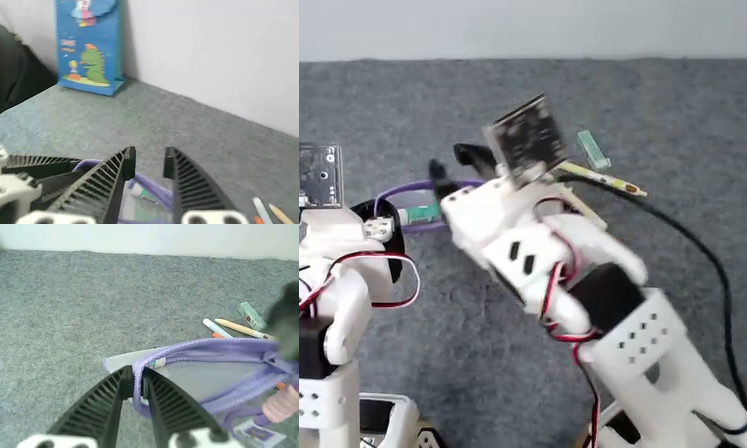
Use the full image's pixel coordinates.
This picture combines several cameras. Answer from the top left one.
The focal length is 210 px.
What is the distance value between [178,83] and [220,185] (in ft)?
0.899

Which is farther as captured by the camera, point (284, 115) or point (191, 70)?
point (191, 70)

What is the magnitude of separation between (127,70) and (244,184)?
433 millimetres

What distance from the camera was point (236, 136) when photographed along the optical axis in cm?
43.1

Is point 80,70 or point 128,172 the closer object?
point 128,172

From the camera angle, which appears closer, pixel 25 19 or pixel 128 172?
pixel 128 172

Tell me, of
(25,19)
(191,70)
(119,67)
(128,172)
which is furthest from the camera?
(25,19)

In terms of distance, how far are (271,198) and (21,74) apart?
0.733 m

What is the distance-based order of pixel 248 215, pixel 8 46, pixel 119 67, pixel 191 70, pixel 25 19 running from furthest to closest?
pixel 25 19 → pixel 8 46 → pixel 119 67 → pixel 191 70 → pixel 248 215

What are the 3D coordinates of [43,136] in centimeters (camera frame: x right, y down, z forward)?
(-24.6, 5.4, 47.0)

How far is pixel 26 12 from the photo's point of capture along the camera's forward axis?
31.52 inches

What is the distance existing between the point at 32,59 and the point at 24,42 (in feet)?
1.058

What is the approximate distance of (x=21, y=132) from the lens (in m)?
0.483

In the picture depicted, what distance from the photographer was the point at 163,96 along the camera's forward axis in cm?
54.6

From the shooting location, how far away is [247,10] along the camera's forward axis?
0.366m

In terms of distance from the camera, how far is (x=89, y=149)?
43.3cm

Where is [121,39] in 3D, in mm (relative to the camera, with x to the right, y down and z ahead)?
(-90, -198, 578)

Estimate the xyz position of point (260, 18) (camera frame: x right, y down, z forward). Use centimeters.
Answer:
(18.1, -16.1, 35.9)

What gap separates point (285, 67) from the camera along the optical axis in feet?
1.227

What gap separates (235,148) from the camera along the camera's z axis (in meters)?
0.411

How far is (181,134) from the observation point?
0.446 meters

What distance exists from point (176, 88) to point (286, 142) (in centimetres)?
27.3

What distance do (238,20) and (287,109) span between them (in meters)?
0.195
